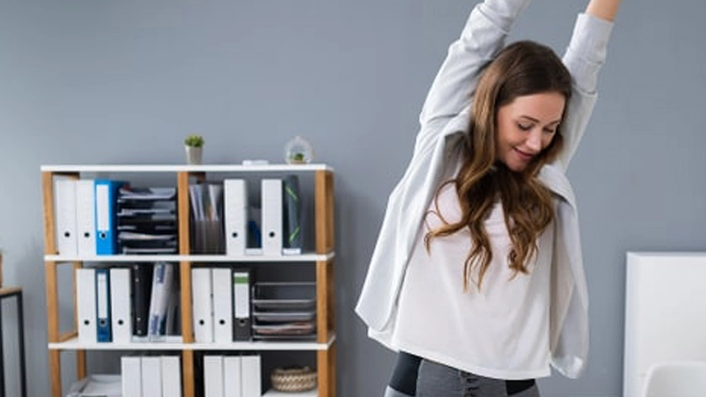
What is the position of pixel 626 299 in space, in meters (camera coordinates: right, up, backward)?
(1.36, -0.50, -3.90)

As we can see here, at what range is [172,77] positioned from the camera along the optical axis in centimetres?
424

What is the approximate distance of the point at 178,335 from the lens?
12.9 ft

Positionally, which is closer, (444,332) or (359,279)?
(444,332)

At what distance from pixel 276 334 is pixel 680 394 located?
5.99ft

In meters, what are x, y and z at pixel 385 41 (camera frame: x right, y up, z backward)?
(0.17, 0.77, -4.09)

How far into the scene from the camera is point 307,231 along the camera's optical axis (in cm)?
406

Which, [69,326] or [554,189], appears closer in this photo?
[554,189]

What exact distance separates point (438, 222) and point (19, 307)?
10.4 ft

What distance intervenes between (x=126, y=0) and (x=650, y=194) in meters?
2.77

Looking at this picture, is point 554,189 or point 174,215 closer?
point 554,189

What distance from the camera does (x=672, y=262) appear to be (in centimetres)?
357

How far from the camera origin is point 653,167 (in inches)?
155

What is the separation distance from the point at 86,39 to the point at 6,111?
54 cm

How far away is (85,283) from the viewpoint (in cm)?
396

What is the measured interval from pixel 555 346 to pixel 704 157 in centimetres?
254

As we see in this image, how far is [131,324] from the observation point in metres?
3.96

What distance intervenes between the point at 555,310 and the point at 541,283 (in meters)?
0.11

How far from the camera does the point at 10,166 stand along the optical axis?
14.3ft

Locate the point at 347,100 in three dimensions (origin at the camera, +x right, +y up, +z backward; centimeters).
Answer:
(-2, 48, -412)

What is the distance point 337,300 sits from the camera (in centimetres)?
415
